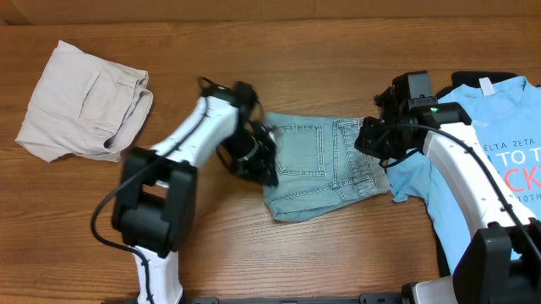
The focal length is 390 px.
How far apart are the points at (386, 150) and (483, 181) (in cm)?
25.7
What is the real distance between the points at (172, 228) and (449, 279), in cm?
39.8
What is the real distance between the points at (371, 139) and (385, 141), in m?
0.030
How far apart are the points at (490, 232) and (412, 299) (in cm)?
31.3
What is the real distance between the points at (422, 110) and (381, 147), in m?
0.157
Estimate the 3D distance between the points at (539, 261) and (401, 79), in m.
0.346
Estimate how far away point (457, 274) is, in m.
0.487
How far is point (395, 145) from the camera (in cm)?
70.0
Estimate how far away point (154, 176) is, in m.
0.524
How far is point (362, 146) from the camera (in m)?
0.732
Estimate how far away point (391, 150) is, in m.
0.722
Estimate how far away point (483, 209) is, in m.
0.454
